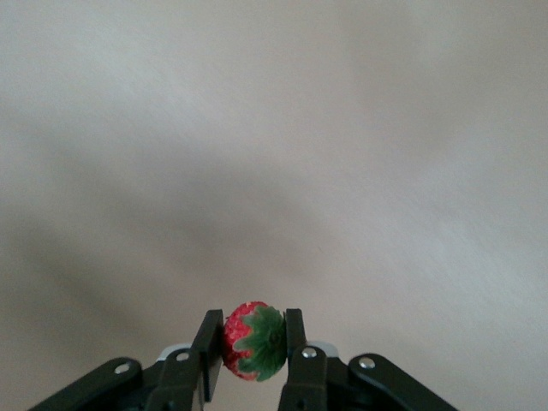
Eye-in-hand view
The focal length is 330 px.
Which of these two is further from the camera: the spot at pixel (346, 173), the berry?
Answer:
spot at pixel (346, 173)
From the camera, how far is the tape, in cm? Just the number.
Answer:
Not in the image
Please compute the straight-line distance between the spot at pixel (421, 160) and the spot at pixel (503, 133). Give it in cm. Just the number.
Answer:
7.3
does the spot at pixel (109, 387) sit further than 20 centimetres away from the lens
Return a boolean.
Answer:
False
